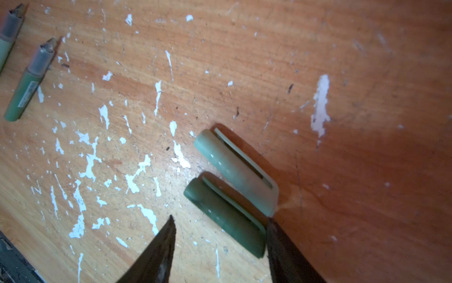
**Question:** Find the distance between the pale green pen seen at (33, 74) and the camera. In m, please.
**Answer:** 0.15 m

**Question:** Would the gripper have to move left or right to meet the pale green pen seen at (33, 74)?
**Answer:** left

